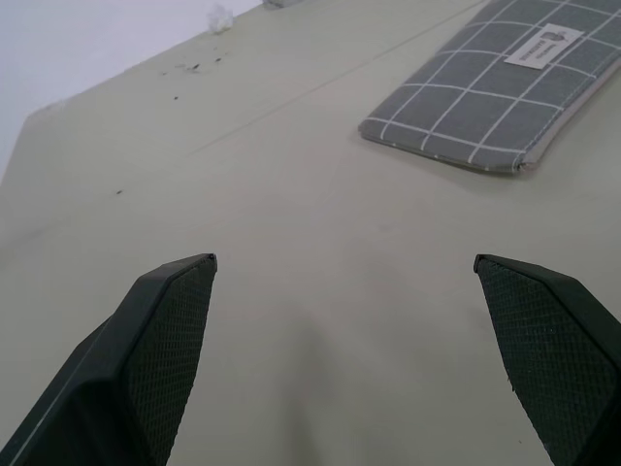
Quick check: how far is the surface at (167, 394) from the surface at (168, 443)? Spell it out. one centimetre
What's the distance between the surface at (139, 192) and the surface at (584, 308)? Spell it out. thirty-two centimetres
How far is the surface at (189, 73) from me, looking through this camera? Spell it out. forty-nine centimetres
